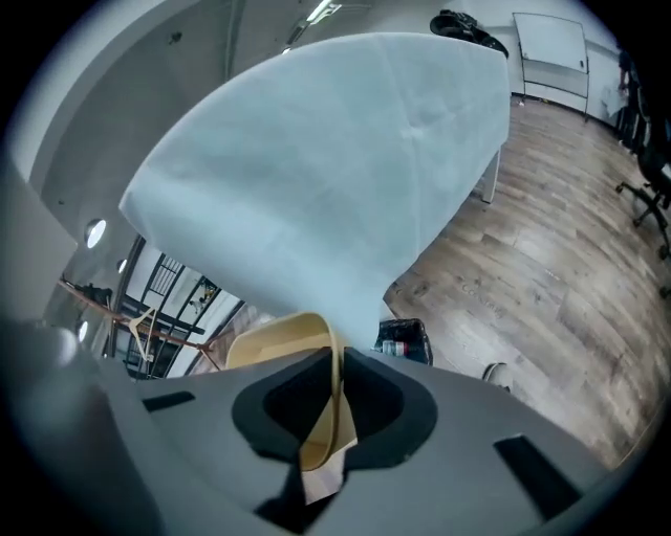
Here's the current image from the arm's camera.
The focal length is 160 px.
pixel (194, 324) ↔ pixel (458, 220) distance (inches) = 87.9
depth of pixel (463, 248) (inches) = 25.7
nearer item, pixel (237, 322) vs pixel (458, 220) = pixel (458, 220)
